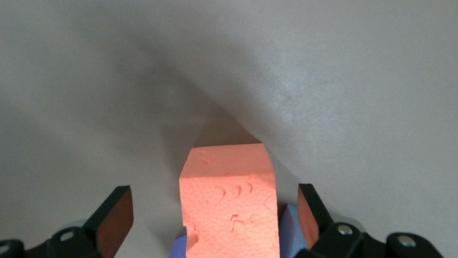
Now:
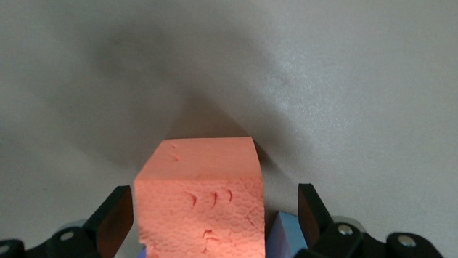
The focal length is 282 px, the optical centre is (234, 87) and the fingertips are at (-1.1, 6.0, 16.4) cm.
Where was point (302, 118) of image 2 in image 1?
[303, 126]
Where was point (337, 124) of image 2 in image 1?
[332, 131]
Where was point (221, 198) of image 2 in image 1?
[244, 190]
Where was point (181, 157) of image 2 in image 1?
[209, 160]
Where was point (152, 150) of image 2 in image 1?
[185, 155]
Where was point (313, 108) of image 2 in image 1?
[312, 118]
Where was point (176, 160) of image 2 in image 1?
[206, 162]
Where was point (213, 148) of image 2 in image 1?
[234, 153]
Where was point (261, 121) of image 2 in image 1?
[270, 129]
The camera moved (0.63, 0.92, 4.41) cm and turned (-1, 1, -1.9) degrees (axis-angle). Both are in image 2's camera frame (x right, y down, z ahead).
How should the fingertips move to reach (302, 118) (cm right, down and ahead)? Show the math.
In image 1: (303, 126)
Lens distortion: small
Corrected for the turn = (303, 126) rotated by (1, -1, 1.9) degrees = (296, 123)
Shift in x = 296 - 302 = -6 px, too small to triangulate
Depth ≈ 18.1 cm
Right of the camera = (x - centre x) · depth / focal length = (302 - 234) · 18.1 / 282 = 4.4 cm
Down from the camera = (y - centre y) · depth / focal length = (118 - 87) · 18.1 / 282 = 2.0 cm
Offset = (right, down, depth) - fingertips = (4.4, 2.0, 18.1) - (-1.1, 6.0, 16.4) = (5.5, -4.0, 1.7) cm
Is that point where the fingertips would close? no
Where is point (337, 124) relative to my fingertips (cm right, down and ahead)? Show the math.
In image 1: (332, 131)
Lens distortion: small
Corrected for the turn = (332, 131) rotated by (1, -1, 1.9) degrees = (325, 129)
Shift in x = 325 - 337 = -12 px
Pixels from centre = 325 - 234 = 91 px
Depth = (focal length · move right - pixels from centre · move ahead) / shift = (282 · 0.63 - 91 · 4.41) / (-12) = (177.66 - 401.31) / (-12) = -223.65 / (-12) = 18.6 cm
Right of the camera = (x - centre x) · depth / focal length = (337 - 234) · 18.6 / 282 = 6.8 cm
Down from the camera = (y - centre y) · depth / focal length = (124 - 87) · 18.6 / 282 = 2.4 cm
Offset = (right, down, depth) - fingertips = (6.8, 2.4, 18.6) - (-1.1, 6.0, 16.4) = (7.9, -3.6, 2.2) cm
Is that point where the fingertips would close? no
